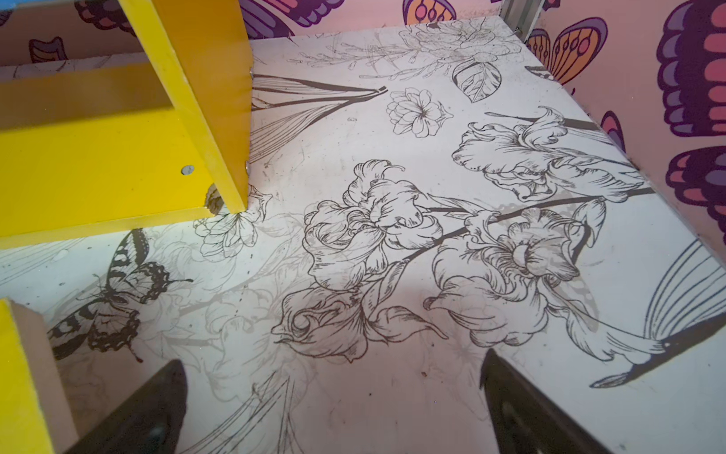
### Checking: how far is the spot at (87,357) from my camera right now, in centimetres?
It's about 15.5 cm away.

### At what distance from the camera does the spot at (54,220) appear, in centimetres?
Somewhere near 18.6 cm.

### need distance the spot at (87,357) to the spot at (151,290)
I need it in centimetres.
I get 4.3 cm.

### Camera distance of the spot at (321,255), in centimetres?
Close to 19.3 cm.

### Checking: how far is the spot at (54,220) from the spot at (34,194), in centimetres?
Estimated: 3.7 cm.

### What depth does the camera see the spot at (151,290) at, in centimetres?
About 17.6 cm from the camera.

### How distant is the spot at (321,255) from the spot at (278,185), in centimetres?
Straight line: 6.5 cm.

